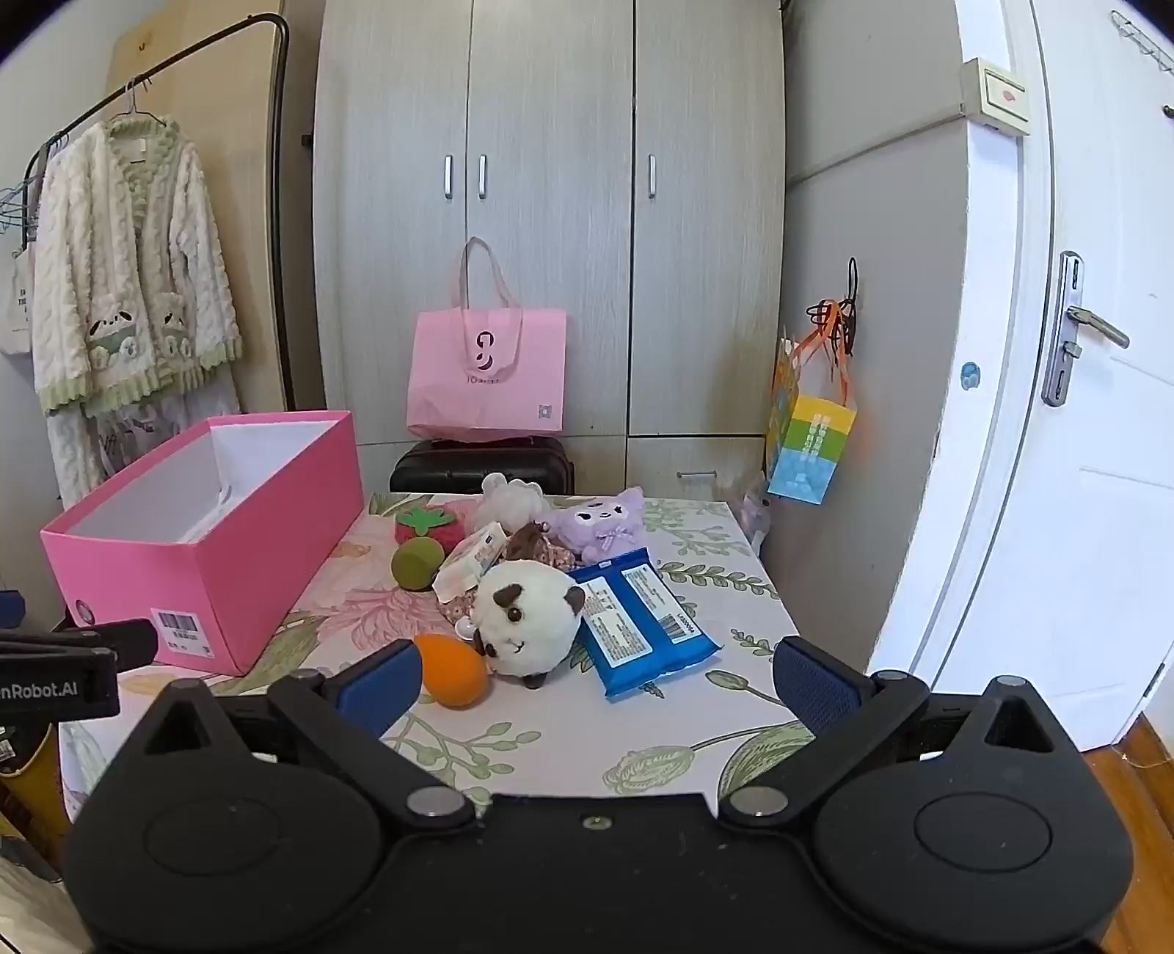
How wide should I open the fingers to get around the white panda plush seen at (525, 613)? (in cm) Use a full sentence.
Measured across, the white panda plush seen at (525, 613) comes to 6.7 centimetres.
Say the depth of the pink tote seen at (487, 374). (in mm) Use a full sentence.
Measured from the camera, the pink tote seen at (487, 374) is 1036 millimetres away.
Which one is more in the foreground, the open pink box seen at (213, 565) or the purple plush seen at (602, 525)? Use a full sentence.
The open pink box seen at (213, 565) and the purple plush seen at (602, 525) differ in depth, and the closer of them is the open pink box.
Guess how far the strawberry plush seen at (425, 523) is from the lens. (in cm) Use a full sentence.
From the lens, the strawberry plush seen at (425, 523) is about 47.1 centimetres away.
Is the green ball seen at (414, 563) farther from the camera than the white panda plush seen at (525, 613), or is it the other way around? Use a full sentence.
Comparing the white panda plush seen at (525, 613) and the green ball seen at (414, 563), the more distant object is the green ball.
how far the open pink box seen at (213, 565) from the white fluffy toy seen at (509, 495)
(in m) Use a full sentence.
distance from the open pink box seen at (213, 565) to the white fluffy toy seen at (509, 495) is roughly 0.279 metres
